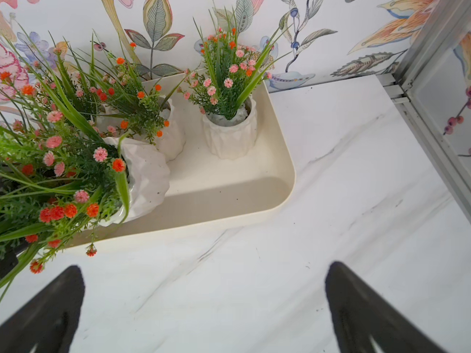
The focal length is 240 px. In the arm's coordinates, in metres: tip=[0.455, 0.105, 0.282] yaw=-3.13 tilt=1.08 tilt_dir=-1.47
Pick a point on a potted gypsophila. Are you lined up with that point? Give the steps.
Potted gypsophila: pixel (236, 65)
Spot straight below the gripper: (235, 314)
Error right in the picture: about 0.027 m
Error up in the picture: about 0.242 m
Picture right, in the arm's axes = (cos(yaw), sin(yaw)) = (cos(-3.13), sin(-3.13)) = (-1.000, -0.012)
Picture up, in the arm's axes = (-sin(yaw), cos(yaw)) = (0.012, -1.000)
Move = error right * picture right + error up * picture up = 0.027 * (-1.000, -0.012) + 0.242 * (0.012, -1.000) = (-0.024, -0.242) m
Goal = tip + move = (0.455, 0.105) + (-0.024, -0.242) = (0.431, -0.137) m
Distance to move = sqrt((-0.024)^2 + (-0.242)^2) = 0.243 m
Lined up (within 0.02 m)? 0.243 >= 0.02, so no
